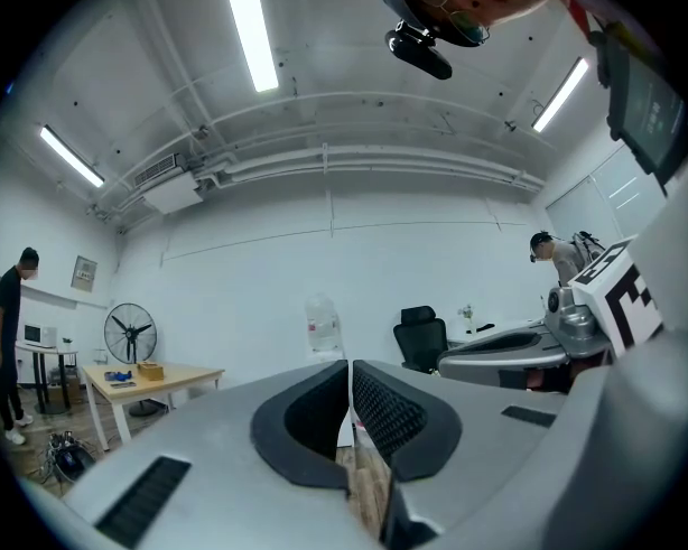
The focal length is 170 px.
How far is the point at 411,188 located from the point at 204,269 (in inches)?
113.10

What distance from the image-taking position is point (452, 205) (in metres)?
2.007

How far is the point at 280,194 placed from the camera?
2.041 m

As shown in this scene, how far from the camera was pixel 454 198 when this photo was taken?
6.716ft

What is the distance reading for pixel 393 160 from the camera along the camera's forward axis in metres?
1.624

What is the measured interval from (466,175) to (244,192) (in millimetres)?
3025

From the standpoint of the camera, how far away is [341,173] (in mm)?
2152

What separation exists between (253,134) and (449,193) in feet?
8.892

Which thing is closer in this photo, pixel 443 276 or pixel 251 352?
pixel 251 352

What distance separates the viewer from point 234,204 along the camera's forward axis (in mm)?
2014

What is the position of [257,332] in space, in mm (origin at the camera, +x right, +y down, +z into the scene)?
(-871, 570, 1536)

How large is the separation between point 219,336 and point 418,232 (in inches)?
99.50

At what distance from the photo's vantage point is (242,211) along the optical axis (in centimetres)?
197.4

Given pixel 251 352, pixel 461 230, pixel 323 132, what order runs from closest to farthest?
pixel 251 352, pixel 323 132, pixel 461 230

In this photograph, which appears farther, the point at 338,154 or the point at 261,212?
the point at 261,212

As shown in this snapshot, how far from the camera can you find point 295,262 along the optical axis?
1755 mm

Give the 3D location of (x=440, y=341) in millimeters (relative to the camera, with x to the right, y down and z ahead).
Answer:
(896, 609, 1374)

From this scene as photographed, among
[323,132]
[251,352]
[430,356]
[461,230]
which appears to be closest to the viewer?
[430,356]

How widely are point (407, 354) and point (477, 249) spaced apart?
1.612 meters

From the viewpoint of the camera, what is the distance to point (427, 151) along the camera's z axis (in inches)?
59.65

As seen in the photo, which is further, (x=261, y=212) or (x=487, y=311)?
(x=261, y=212)

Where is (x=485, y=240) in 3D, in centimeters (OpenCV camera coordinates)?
(189.6, -47.7, 185.5)

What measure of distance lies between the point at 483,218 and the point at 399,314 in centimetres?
191.4
